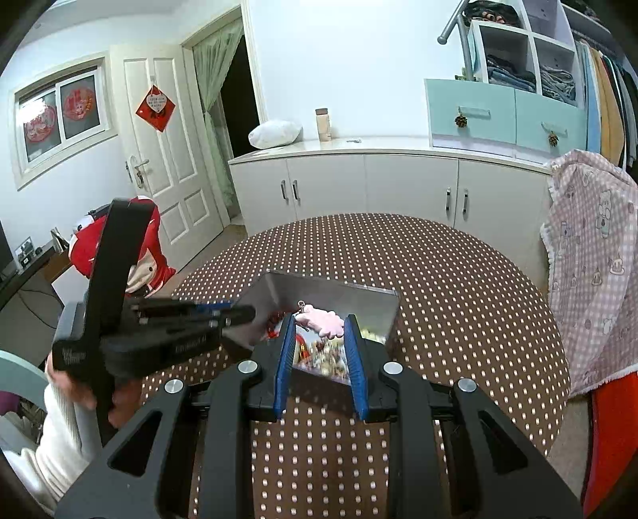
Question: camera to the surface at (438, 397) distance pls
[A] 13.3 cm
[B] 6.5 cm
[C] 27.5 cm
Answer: [B]

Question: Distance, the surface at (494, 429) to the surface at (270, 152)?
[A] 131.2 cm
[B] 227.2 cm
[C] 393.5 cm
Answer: [A]

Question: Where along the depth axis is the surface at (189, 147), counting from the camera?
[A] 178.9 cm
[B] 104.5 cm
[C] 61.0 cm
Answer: [A]

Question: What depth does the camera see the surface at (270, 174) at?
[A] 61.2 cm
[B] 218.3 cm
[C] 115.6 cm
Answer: [C]

